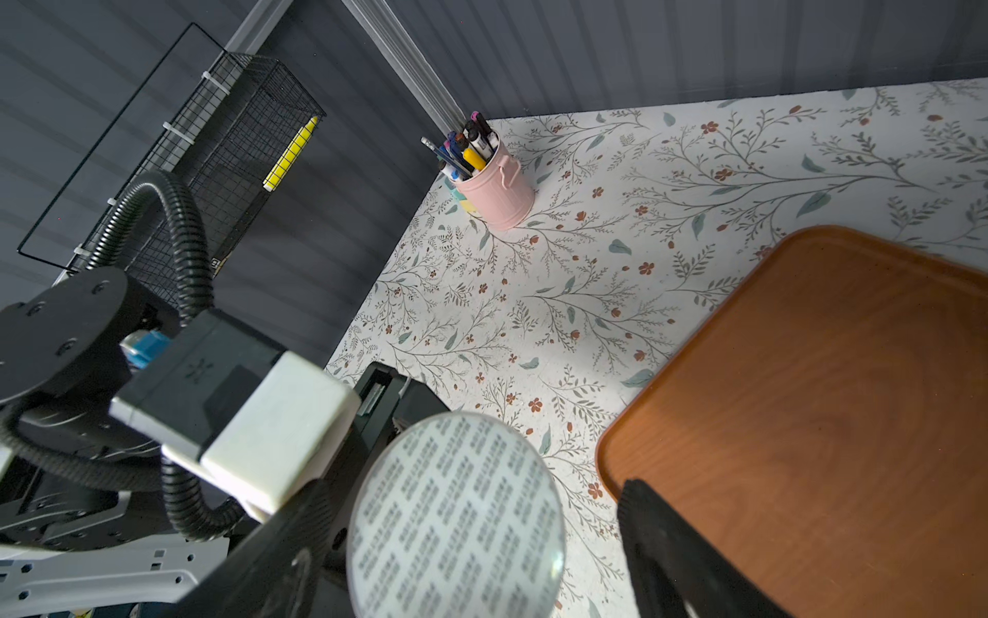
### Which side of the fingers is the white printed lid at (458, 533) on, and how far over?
left by 0.5 cm

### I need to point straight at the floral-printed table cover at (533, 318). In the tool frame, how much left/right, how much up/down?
right by 7.1 cm; down by 14.0 cm

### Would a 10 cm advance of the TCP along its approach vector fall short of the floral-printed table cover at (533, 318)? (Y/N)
Y

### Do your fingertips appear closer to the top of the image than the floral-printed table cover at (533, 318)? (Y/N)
N

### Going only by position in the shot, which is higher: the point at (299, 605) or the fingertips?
the fingertips

